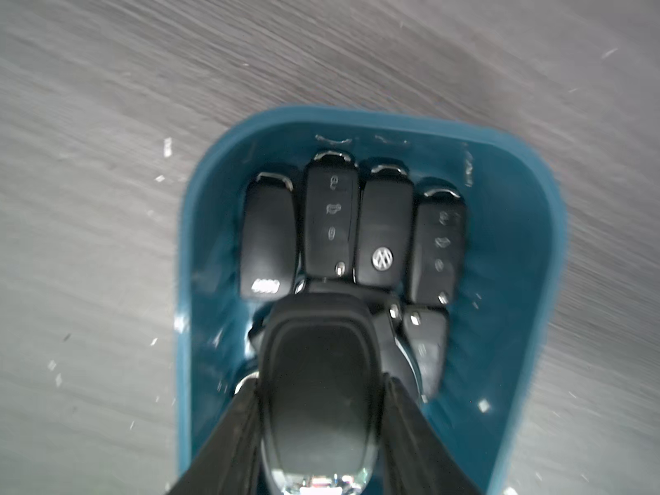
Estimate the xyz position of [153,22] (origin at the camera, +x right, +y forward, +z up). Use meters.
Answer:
(-0.093, 0.138, 0.111)

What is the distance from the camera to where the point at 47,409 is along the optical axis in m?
0.18

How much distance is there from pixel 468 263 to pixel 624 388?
0.19 m

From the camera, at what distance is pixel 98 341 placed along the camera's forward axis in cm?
17.4

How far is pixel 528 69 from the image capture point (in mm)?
168

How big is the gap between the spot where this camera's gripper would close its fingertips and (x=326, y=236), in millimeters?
78

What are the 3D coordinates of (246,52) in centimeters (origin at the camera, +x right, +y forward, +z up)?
(-4.6, 14.7, 10.0)

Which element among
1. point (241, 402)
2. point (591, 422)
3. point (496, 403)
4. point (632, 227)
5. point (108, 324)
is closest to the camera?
point (241, 402)

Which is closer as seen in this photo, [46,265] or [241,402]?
[241,402]

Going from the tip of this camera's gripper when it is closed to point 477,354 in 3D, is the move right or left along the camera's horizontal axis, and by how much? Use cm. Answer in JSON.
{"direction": "right", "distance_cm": 8.8}

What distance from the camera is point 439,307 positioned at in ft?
0.58

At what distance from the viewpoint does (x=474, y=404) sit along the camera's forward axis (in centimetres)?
16.1

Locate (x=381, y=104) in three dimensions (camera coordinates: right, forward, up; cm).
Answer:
(3.0, 16.2, 7.9)

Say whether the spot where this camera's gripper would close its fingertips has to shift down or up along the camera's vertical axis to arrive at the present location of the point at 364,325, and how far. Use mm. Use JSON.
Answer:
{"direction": "up", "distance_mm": 25}

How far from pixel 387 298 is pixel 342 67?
0.13m

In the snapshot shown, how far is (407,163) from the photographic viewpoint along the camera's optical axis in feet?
0.52

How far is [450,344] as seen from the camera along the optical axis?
18.4 cm

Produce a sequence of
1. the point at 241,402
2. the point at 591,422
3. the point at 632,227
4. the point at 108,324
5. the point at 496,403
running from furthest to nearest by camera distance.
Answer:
the point at 591,422 → the point at 632,227 → the point at 108,324 → the point at 496,403 → the point at 241,402

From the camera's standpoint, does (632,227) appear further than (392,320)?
Yes

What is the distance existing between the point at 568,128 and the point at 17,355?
375 mm

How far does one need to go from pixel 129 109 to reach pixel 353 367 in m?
0.17

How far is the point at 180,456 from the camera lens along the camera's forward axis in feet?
0.39

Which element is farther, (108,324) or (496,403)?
(108,324)

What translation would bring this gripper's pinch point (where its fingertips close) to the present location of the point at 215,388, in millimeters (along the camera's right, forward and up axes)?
(-56, 48, -21)

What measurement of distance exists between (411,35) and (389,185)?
0.08m

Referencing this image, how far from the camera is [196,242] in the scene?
0.11m

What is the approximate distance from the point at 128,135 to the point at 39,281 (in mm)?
103
